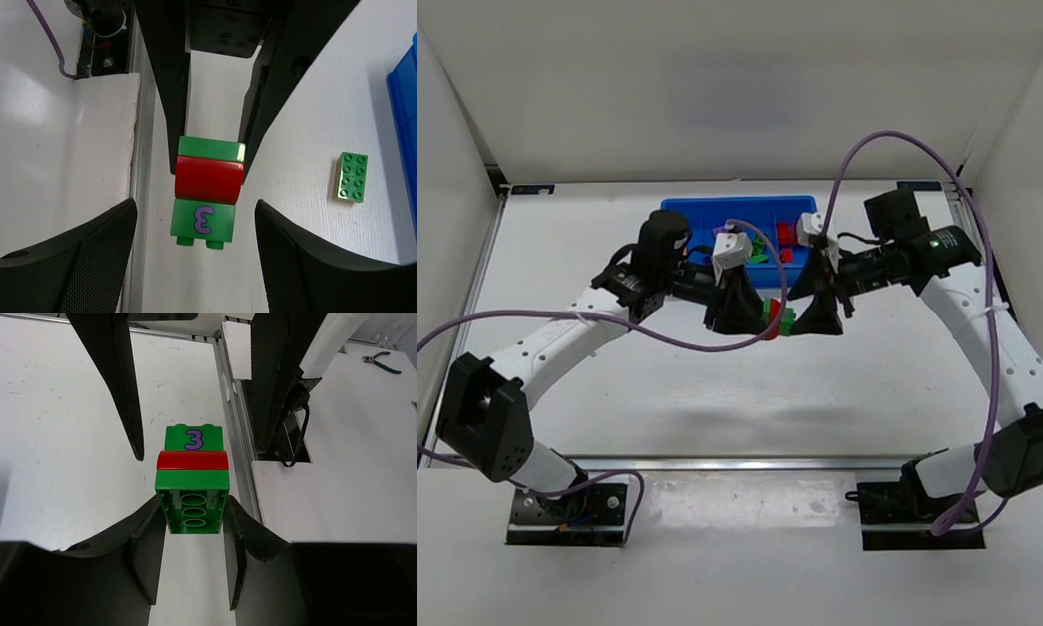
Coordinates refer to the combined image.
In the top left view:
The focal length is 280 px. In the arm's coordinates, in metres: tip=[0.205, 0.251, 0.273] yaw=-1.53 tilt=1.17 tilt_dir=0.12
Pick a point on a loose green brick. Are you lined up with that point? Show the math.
Loose green brick: at (352, 178)
Where the gripper would land if lowered vertically: (194, 205)
Offset right in the image ≈ 0.160 m
Offset up in the image ≈ 0.071 m
Image right, in the arm's axes = (cos(yaw), sin(yaw)) = (cos(-1.53), sin(-1.53)) = (0.041, -0.999)
Image up, in the arm's axes = (-sin(yaw), cos(yaw)) = (0.999, 0.041)
Move = offset right * image right + offset up * image up = 0.160 * (0.041, -0.999) + 0.071 * (0.999, 0.041) = (0.077, -0.157) m
Target = tip + move = (0.205, 0.251) + (0.077, -0.157) = (0.282, 0.094) m
Distance to move = sqrt(0.077^2 + (-0.157)^2) = 0.175 m
Lined up (within 0.02 m)? 0.175 >= 0.02, so no
